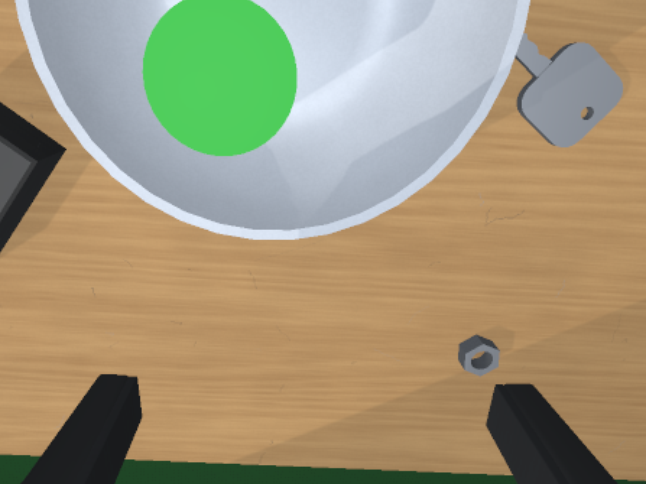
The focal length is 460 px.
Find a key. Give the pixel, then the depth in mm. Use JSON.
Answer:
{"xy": [565, 91], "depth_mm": 148}

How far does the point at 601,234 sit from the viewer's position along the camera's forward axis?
0.563 ft

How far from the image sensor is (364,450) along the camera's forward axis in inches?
7.85

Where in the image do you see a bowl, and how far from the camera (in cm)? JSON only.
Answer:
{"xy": [349, 6], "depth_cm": 13.1}

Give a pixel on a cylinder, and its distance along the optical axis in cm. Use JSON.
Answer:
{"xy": [220, 74], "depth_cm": 9.7}

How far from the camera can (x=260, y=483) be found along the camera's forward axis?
1.301 m

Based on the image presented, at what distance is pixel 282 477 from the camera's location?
51.19 inches

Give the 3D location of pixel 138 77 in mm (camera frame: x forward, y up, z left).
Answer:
(126, 47, 53)

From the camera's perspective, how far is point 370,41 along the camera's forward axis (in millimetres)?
135

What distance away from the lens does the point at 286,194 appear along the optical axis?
137 millimetres

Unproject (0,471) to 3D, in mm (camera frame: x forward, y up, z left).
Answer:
(1200, -644, 905)

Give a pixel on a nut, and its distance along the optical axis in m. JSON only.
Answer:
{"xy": [480, 361], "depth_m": 0.184}

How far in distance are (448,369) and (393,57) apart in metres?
0.120

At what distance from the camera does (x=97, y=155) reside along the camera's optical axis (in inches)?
4.56

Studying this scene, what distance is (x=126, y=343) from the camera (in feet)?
0.553
